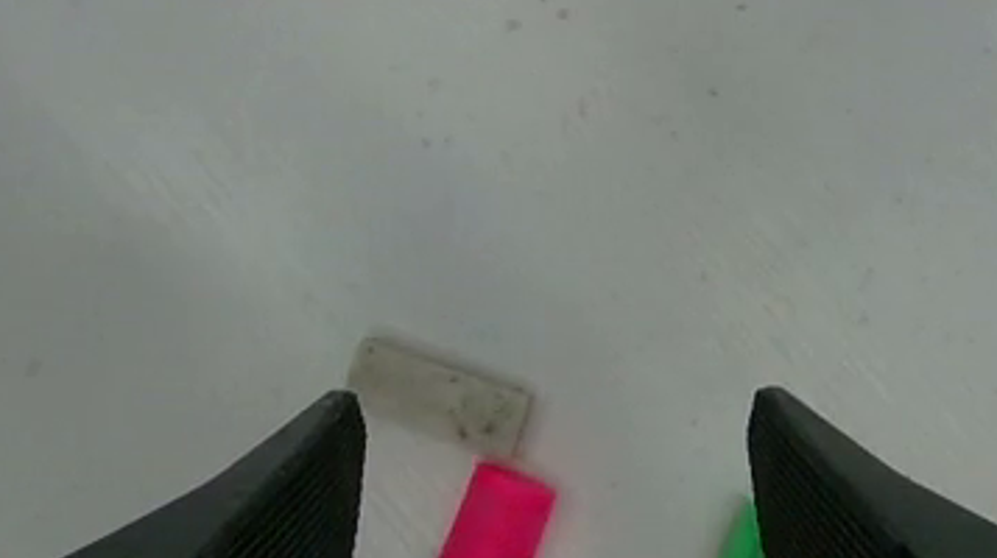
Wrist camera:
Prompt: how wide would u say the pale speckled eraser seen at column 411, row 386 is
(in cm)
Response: Approx. 2.2 cm

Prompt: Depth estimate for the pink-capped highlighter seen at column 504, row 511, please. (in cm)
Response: Approx. 32.0 cm

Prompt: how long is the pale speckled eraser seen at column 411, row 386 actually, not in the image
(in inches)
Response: Approx. 2.2 in

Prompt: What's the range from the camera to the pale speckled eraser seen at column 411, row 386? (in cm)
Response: Approx. 32.9 cm

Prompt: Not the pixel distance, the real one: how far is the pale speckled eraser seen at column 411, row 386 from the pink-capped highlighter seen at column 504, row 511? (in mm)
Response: Approx. 46 mm

